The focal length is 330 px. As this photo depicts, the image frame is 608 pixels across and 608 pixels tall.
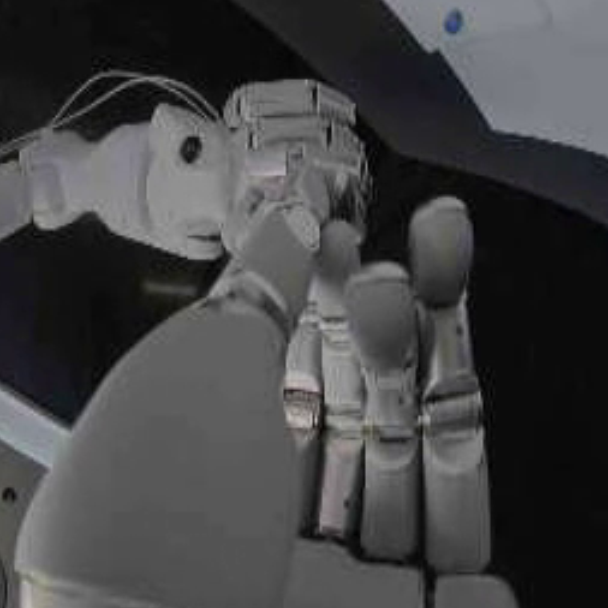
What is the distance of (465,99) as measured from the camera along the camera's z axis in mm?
349

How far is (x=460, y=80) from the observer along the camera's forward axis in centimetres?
31.5

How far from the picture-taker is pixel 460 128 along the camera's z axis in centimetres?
42.1

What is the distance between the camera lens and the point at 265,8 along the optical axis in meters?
0.482

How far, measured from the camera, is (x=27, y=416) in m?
1.214

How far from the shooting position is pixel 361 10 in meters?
0.340

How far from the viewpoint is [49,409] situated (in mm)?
1276

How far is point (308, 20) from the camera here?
445 millimetres

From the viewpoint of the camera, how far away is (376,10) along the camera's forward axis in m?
0.321
